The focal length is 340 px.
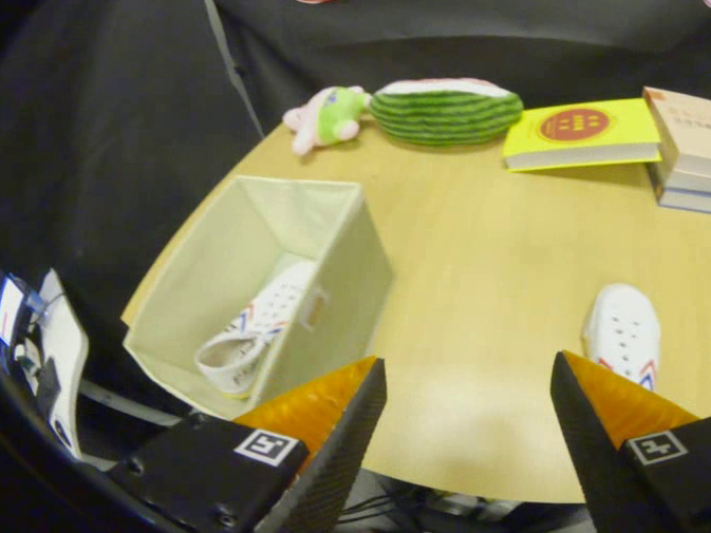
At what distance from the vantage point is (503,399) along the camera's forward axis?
0.306 metres

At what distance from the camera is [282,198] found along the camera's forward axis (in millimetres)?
413

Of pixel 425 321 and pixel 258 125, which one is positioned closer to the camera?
pixel 425 321

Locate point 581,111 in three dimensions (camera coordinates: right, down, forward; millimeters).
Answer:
(393, -326, 454)

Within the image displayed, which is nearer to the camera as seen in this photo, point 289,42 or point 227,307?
point 227,307

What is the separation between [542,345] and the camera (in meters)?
0.327

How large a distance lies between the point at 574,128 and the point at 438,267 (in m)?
0.362

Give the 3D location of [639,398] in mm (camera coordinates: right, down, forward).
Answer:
(89, 58, 78)

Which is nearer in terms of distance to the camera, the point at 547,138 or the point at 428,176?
the point at 547,138

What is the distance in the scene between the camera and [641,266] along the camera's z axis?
1.089 ft

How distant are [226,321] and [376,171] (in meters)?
0.408

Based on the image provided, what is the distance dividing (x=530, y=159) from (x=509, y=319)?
1.042 feet

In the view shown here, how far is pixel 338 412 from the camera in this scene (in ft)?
0.360

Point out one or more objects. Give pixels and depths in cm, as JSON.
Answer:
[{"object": "box", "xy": [333, 265], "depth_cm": 31.8}]

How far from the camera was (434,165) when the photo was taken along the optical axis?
0.590 metres

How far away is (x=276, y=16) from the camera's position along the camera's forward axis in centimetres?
66.6

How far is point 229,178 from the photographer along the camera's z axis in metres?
0.774

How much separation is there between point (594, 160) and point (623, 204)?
0.096 meters
